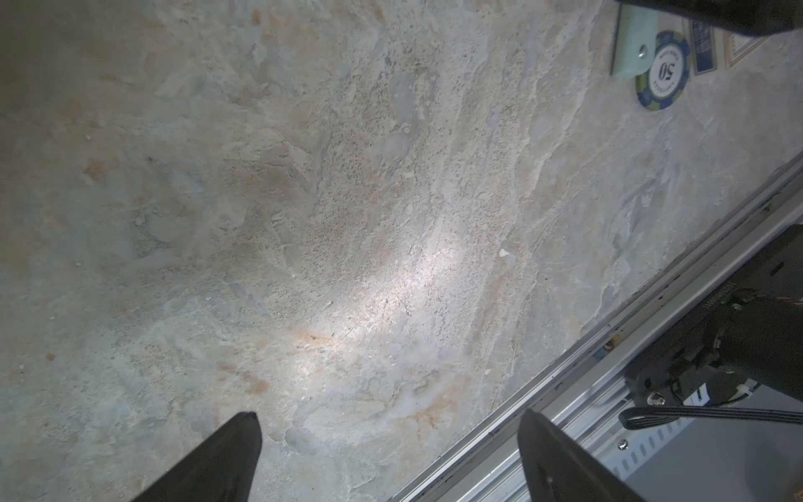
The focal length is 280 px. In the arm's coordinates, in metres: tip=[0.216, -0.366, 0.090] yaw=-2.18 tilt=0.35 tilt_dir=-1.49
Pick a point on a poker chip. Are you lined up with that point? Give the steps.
Poker chip: at (661, 72)
Spot straight below the gripper: (356, 321)
Gap right in the picture ≈ 0.192 m
Gap up in the picture ≈ 0.136 m
Picture right, in the arm's axes = (cos(yaw), sin(yaw)) = (cos(-2.18), sin(-2.18)) = (-0.572, -0.820)
Picture up, in the arm's axes = (-sin(yaw), cos(yaw)) = (0.820, -0.572)
Move = gap right · picture right + gap up · picture up = 0.192 · (-0.572, -0.820) + 0.136 · (0.820, -0.572) = (0.002, -0.235) m
Target = tip + move = (0.216, -0.366) + (0.002, -0.235) = (0.218, -0.601) m
Distance to move = √(0.002² + (-0.235)²) = 0.235 m
Lined up (within 0.02 m)? 0.235 ≥ 0.02, so no
